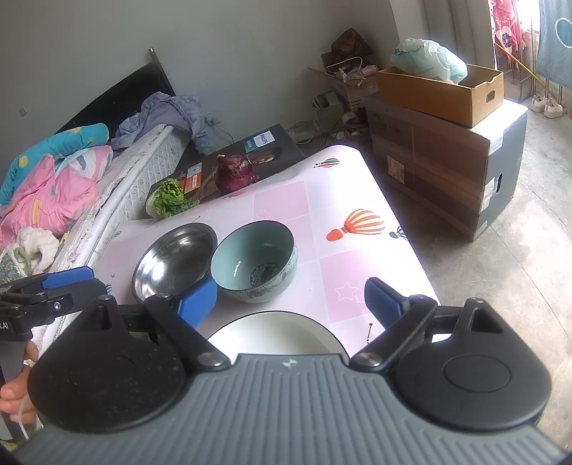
Between the spot at pixel (116,73) and the spot at pixel (283,254), the one more in the foreground is the spot at pixel (283,254).
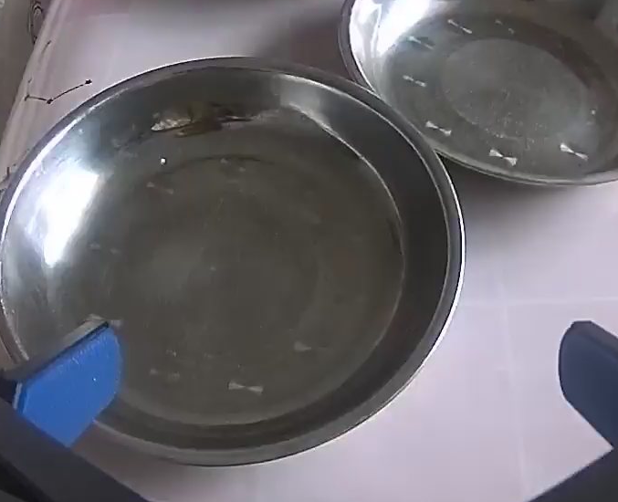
Between the spot at pixel (217,232) and the spot at pixel (429,336), the one more in the foreground is the spot at pixel (429,336).
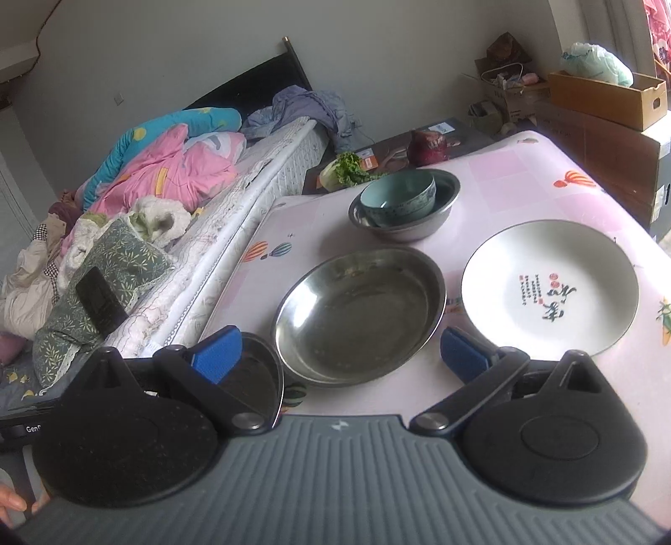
Between the spot at pixel (277,30) and the spot at pixel (169,109), the one more in the foreground is the spot at pixel (277,30).
